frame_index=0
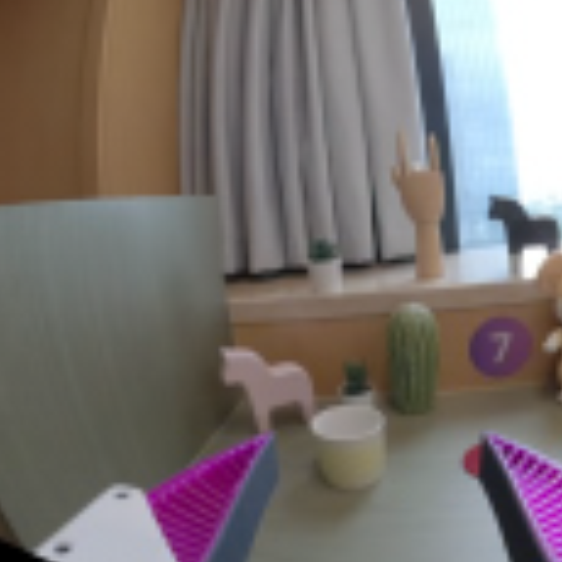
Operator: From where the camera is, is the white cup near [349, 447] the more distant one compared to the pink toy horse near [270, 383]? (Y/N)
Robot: N
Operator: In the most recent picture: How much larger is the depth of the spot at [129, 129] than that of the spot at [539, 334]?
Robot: 281 mm
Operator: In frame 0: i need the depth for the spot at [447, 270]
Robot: 849 mm
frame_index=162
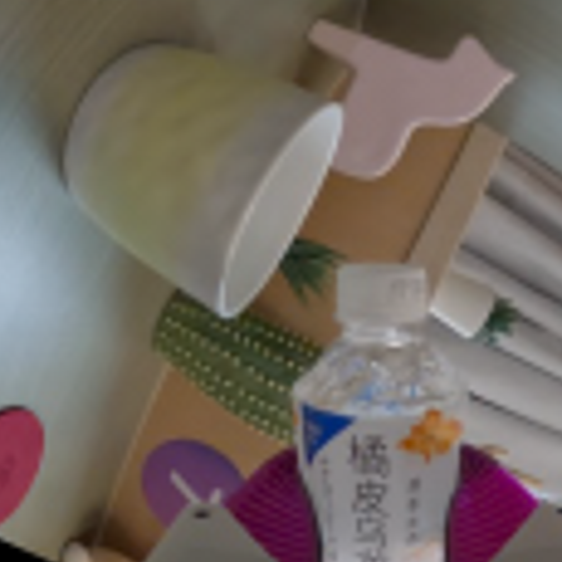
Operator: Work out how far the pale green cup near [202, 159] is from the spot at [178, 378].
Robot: 328 mm
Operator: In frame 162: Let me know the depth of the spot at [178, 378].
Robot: 413 mm
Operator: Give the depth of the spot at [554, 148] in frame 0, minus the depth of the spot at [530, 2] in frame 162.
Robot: 888 mm
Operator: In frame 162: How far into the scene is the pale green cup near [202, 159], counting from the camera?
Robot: 125 mm
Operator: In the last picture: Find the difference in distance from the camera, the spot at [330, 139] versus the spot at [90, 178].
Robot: 37 mm
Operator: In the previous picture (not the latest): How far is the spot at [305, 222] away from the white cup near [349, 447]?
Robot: 644 mm
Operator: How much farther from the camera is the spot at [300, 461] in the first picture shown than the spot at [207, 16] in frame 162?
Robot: 424 mm
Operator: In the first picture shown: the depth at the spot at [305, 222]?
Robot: 1029 mm
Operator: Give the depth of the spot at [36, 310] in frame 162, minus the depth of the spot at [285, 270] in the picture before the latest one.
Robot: -922 mm
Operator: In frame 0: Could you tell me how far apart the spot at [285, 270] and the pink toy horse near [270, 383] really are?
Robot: 459 mm
